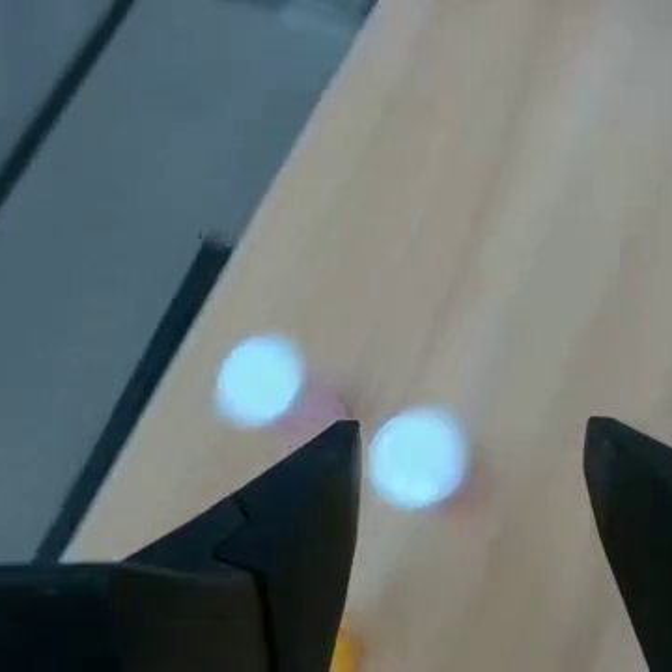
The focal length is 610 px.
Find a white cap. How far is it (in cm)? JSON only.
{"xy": [264, 370], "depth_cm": 18.5}
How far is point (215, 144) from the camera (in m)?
1.456
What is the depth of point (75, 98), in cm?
158.2
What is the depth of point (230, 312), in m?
0.262
